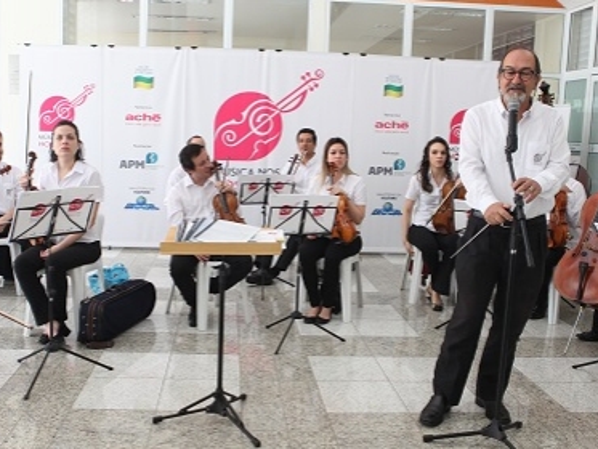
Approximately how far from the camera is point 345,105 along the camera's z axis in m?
7.39

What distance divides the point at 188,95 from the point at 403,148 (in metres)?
2.44

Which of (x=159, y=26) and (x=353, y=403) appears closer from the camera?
(x=353, y=403)

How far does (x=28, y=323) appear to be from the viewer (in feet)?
13.9

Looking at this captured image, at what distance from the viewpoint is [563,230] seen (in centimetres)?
472

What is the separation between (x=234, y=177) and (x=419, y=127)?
2.20 metres

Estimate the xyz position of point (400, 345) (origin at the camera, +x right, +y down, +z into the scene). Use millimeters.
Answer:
(632, 762, 4262)

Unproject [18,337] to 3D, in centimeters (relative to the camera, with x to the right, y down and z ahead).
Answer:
(-175, 71, 408)

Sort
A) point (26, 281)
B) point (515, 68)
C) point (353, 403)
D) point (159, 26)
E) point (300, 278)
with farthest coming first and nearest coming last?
point (159, 26), point (300, 278), point (26, 281), point (353, 403), point (515, 68)

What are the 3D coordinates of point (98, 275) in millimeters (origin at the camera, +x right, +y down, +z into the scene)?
(-1427, 360, 4691)

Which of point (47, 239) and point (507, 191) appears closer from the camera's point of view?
point (507, 191)

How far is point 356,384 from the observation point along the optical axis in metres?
3.54

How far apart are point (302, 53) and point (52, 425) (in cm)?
530

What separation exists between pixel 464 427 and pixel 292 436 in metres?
0.78

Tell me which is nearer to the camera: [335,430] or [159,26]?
[335,430]

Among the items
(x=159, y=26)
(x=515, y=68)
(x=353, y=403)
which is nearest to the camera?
(x=515, y=68)

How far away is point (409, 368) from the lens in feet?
12.6

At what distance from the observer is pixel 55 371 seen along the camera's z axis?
3.52m

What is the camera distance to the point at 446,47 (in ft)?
27.3

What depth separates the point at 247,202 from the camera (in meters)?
5.43

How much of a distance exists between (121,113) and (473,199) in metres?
5.13

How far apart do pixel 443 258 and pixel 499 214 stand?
2629 mm

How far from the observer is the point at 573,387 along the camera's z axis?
3.64 m
